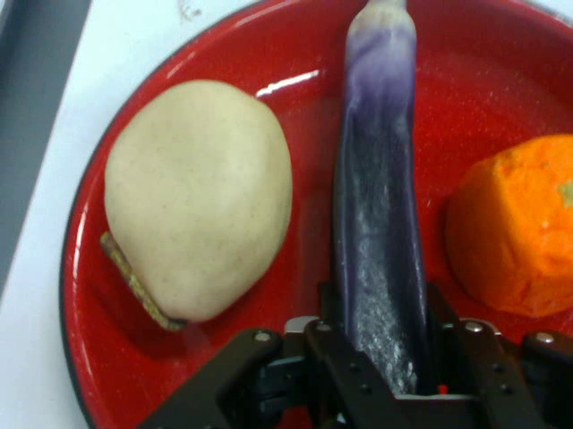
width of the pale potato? 7.8 centimeters.
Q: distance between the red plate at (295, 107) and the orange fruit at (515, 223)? 12.2 centimeters.
